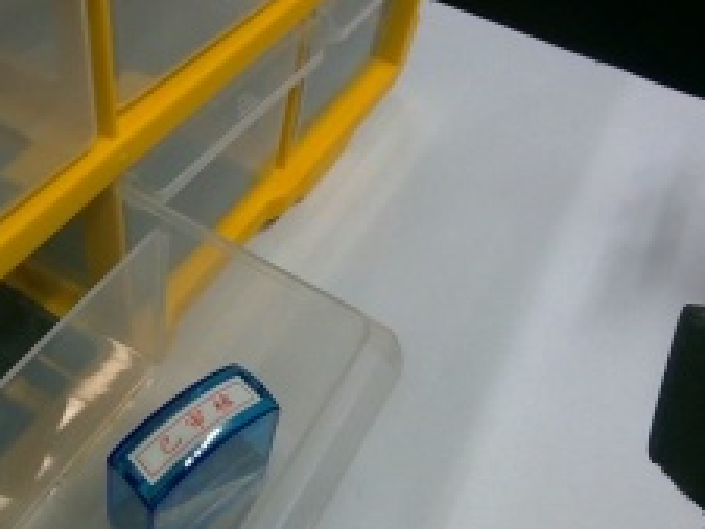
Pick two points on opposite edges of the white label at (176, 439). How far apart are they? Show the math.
True span ≈ 3.7 cm
Opposite edges: (137, 469), (248, 386)
Apparent span = √((248 - 137)² + (469 - 386)²) = 139 px
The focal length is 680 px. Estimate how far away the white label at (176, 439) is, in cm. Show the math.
Depth = focal length · true span / apparent span = 680 · 3.7 / 139 = 18.1 cm
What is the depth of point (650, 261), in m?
0.354
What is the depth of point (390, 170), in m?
0.377
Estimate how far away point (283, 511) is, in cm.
14.5
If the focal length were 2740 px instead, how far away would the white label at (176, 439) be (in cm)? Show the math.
Depth = focal length · true span / apparent span = 2740 · 3.7 / 139 = 72.9 cm
